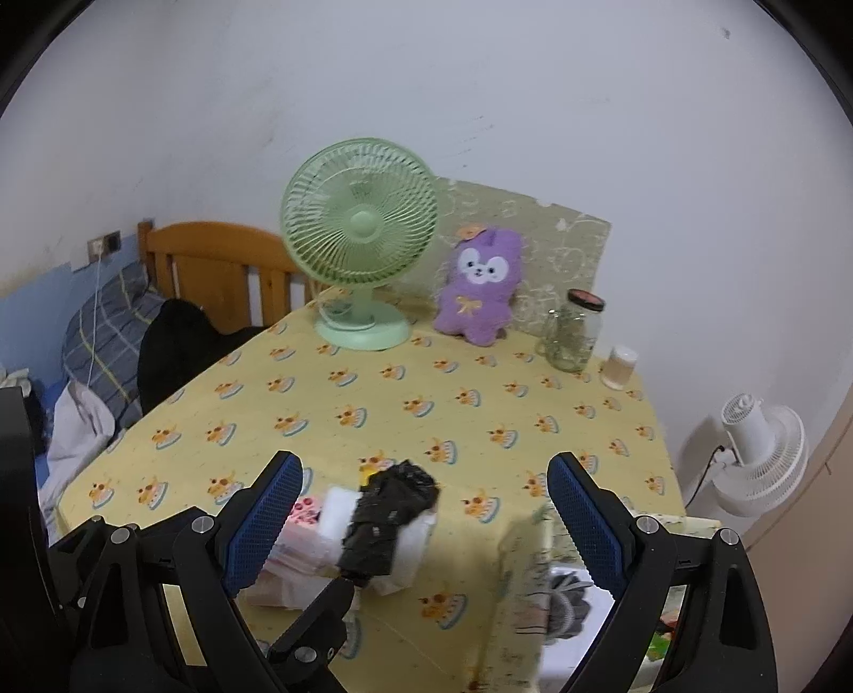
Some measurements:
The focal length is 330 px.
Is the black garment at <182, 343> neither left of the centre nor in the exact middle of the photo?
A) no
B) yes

A)

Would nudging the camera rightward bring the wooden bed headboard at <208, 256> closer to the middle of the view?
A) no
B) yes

A)

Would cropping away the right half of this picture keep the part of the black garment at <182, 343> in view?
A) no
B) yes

B)

